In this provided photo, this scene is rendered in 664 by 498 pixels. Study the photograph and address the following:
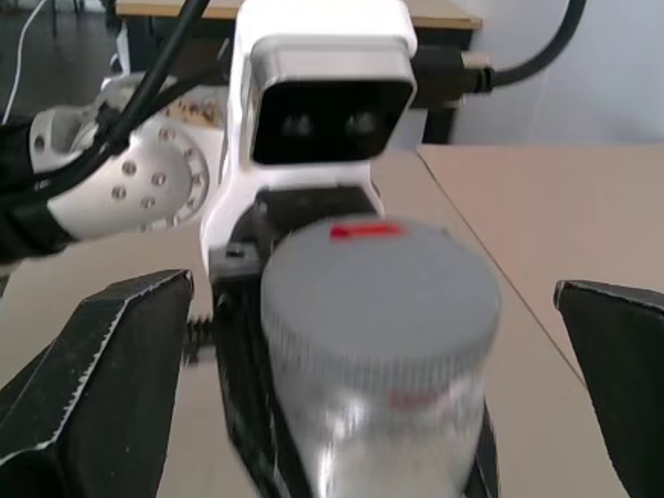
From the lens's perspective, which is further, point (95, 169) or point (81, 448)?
point (95, 169)

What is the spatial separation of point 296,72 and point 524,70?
84mm

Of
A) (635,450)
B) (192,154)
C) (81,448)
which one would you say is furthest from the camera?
(192,154)

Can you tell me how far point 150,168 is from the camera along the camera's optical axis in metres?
0.253

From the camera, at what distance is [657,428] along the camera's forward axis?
0.255ft

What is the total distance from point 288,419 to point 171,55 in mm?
96

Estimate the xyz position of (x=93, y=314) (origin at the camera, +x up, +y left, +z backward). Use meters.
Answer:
(-0.008, 0.030, -0.075)

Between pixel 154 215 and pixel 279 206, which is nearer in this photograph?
pixel 279 206

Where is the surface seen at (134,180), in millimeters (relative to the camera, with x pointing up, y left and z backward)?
(29, 84, -254)

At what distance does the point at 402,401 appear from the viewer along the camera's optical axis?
0.103 m

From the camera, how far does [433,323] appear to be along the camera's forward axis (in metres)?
0.103

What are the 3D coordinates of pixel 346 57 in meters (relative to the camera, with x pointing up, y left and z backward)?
(0.047, -0.004, -0.146)

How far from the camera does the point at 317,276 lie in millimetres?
114

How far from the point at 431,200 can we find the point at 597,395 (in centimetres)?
52.9

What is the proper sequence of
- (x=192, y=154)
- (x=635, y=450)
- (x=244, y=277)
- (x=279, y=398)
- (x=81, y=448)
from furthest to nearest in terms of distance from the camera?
(x=192, y=154), (x=244, y=277), (x=279, y=398), (x=635, y=450), (x=81, y=448)

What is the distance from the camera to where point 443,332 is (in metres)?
0.101

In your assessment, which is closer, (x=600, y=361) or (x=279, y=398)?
(x=600, y=361)

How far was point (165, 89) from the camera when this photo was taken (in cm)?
19.6

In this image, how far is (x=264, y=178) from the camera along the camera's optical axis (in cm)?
17.3

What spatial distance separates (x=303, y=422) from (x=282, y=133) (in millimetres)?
76

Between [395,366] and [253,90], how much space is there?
8.2 centimetres

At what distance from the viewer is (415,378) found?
3.93 inches
